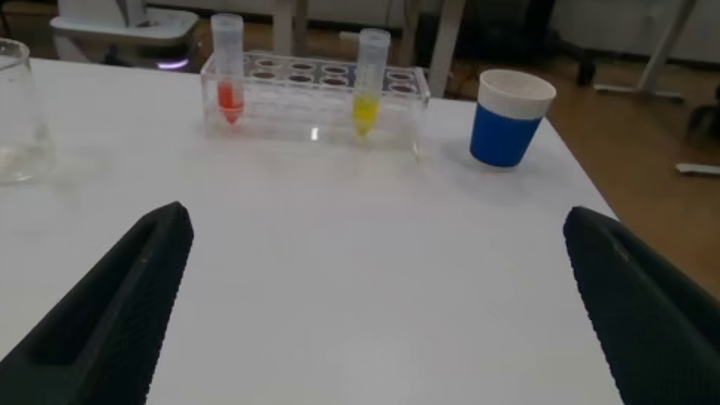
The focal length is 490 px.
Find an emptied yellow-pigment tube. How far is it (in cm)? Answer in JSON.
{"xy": [373, 37], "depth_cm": 48.8}
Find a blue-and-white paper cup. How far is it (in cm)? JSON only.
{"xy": [513, 119], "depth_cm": 49.8}
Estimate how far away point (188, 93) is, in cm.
62.7
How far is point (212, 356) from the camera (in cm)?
32.0
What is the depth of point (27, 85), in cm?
41.4
